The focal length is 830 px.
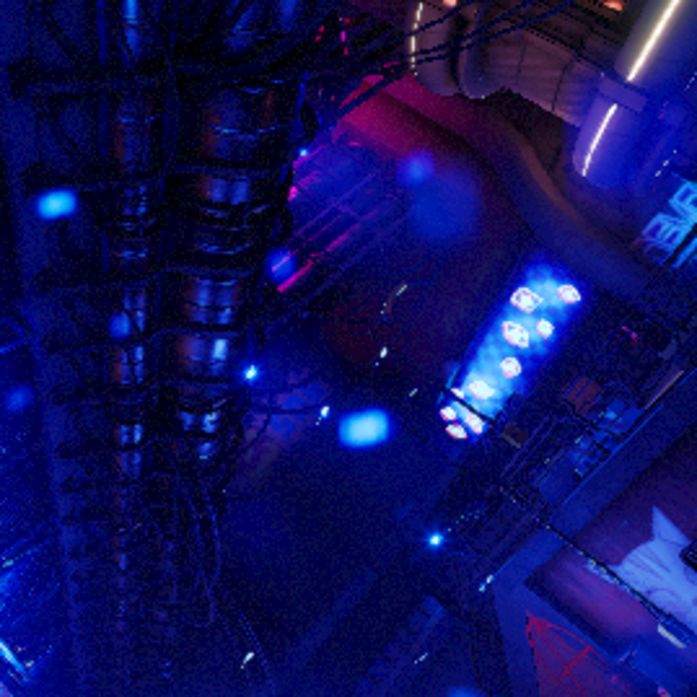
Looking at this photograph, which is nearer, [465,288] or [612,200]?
[612,200]

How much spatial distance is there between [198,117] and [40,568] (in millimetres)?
13212

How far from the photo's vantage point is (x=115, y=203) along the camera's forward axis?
34.1 feet

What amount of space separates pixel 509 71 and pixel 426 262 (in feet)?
51.8

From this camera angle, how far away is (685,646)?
17074 millimetres

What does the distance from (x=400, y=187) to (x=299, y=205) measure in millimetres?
4452

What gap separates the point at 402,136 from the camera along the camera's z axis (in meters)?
33.9

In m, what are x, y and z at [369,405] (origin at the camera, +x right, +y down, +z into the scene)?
(0.56, 2.60, 40.29)

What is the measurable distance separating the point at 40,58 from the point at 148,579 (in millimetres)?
16576

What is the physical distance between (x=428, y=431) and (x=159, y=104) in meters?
32.1

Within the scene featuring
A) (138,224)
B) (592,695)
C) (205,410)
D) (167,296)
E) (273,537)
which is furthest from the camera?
(273,537)

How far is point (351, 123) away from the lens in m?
33.7

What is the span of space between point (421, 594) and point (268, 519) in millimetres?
7454

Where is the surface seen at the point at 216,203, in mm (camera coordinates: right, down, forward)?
(-1856, -1979, 11011)

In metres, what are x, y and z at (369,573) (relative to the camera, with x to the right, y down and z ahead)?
(0.47, 9.66, 37.34)

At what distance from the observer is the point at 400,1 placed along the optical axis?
2050 centimetres

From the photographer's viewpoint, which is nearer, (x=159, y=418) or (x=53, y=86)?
(x=53, y=86)

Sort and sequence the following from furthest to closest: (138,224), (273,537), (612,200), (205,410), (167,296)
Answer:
(273,537), (612,200), (205,410), (167,296), (138,224)

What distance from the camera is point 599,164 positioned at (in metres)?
19.3

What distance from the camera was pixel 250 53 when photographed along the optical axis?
9153 millimetres

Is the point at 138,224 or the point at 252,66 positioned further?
the point at 138,224

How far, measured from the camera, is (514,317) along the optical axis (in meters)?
33.7

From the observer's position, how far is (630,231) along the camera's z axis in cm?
3006
